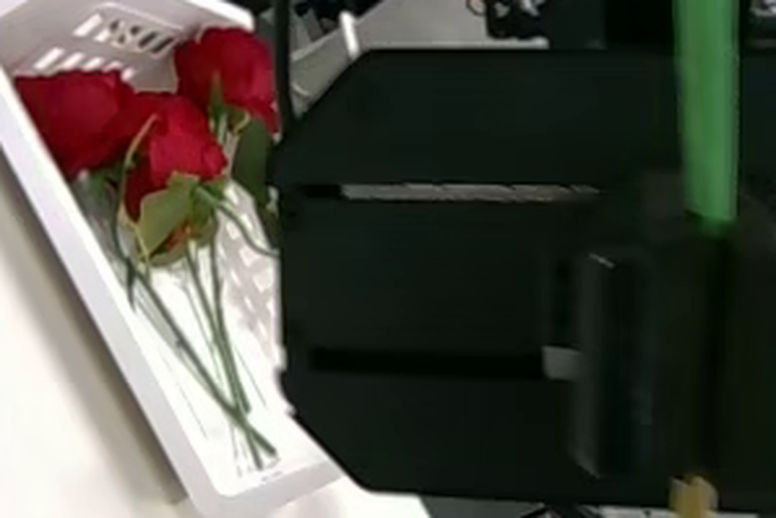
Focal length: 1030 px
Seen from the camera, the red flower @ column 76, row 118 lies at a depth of 63.9 cm.
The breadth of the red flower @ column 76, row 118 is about 6.7 cm.
